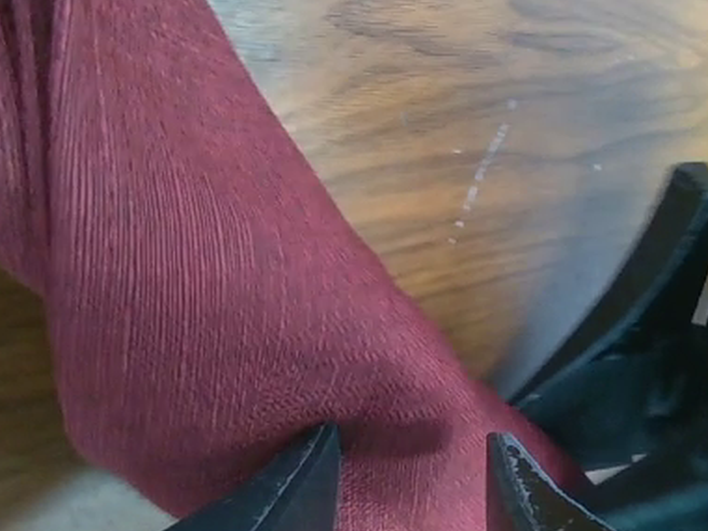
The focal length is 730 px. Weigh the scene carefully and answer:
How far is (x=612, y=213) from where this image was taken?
9.98 inches

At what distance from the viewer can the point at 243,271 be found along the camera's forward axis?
13.1 cm

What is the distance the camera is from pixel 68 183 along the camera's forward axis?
4.71 inches

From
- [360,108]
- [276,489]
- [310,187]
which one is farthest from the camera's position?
[360,108]

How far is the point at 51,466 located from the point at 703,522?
14.8cm

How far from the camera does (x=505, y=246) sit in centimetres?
21.9

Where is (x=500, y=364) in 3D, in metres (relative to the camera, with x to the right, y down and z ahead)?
(0.047, 0.032, 0.231)

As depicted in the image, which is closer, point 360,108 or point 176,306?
point 176,306

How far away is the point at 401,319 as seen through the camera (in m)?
0.152

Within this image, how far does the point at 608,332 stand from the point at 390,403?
0.077 m

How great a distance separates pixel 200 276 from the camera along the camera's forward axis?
127 mm

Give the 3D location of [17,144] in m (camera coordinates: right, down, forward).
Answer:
(-0.050, -0.018, 0.119)

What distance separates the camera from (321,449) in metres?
0.128

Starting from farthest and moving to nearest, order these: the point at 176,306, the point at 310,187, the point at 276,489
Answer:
the point at 310,187, the point at 176,306, the point at 276,489

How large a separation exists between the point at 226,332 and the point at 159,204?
24 millimetres

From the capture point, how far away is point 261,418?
0.457 ft

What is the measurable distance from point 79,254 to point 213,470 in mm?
48

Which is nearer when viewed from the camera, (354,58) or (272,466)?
(272,466)

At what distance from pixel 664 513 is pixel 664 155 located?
6.11 inches

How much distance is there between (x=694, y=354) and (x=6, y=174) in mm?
175

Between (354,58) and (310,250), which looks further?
(354,58)

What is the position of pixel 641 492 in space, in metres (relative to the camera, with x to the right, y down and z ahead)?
(0.068, 0.054, 0.162)

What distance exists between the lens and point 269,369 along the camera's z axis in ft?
0.449
